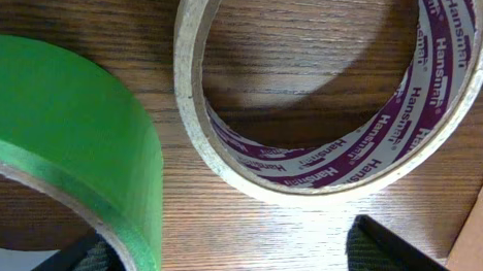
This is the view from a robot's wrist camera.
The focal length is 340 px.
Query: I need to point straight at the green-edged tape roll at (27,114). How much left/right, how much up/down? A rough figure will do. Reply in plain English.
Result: 2 inches left and 2 inches up in the end effector's frame.
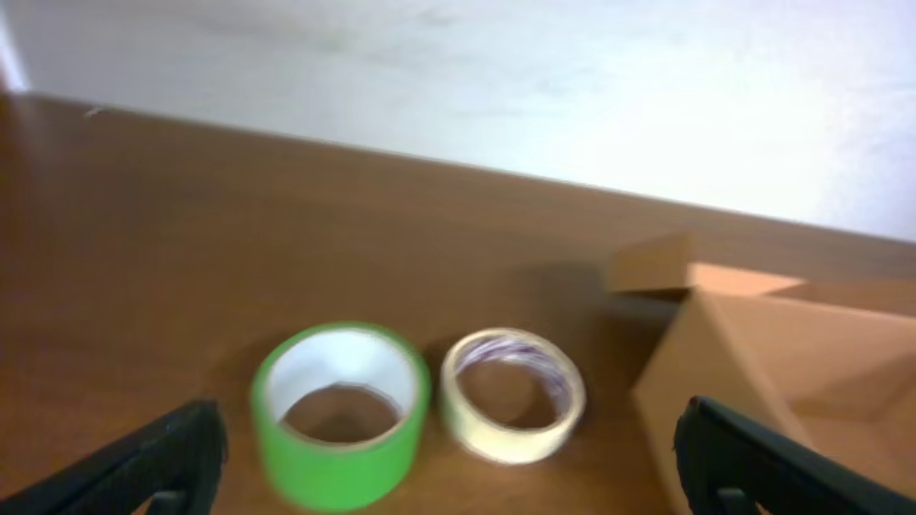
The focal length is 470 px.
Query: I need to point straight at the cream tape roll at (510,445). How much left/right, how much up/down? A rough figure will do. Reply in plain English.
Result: 1 inch right and 6 inches down in the end effector's frame.
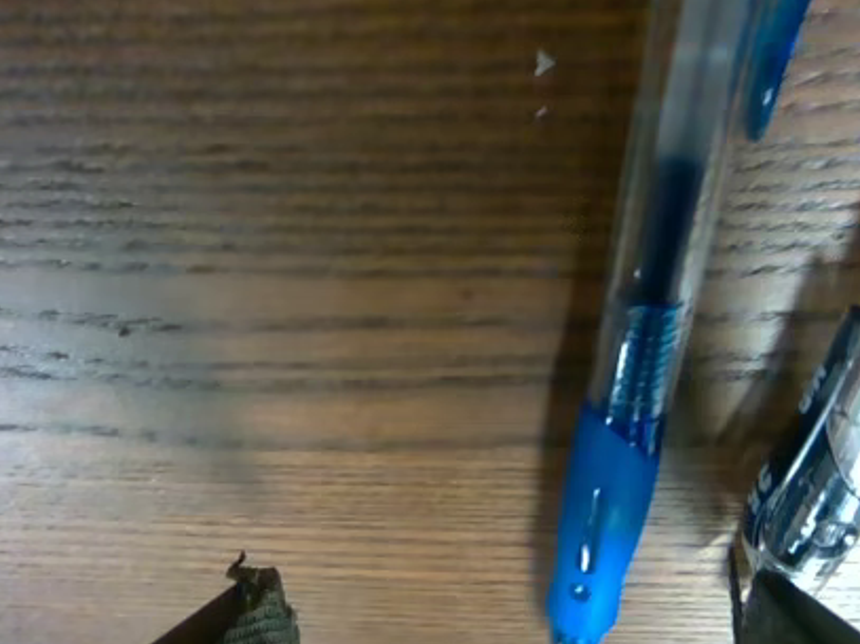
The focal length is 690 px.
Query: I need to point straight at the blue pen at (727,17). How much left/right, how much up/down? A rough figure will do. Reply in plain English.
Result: 1 inch right and 3 inches up in the end effector's frame.
